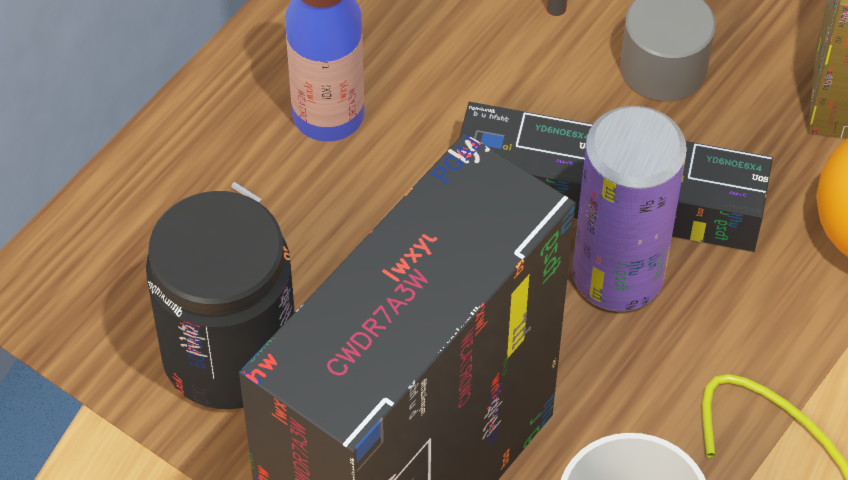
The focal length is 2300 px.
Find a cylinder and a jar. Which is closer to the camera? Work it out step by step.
Cylinder: pixel (667, 47), depth ≈ 136.0 cm
Jar: pixel (216, 291), depth ≈ 118.5 cm
Compare the depths: 118.5 < 136.0
Answer: jar
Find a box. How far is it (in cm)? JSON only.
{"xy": [423, 336], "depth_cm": 105.6}
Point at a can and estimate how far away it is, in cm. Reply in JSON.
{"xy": [627, 207], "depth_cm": 122.0}
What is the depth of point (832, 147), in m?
1.377
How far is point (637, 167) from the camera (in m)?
1.206
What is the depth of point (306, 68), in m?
1.321
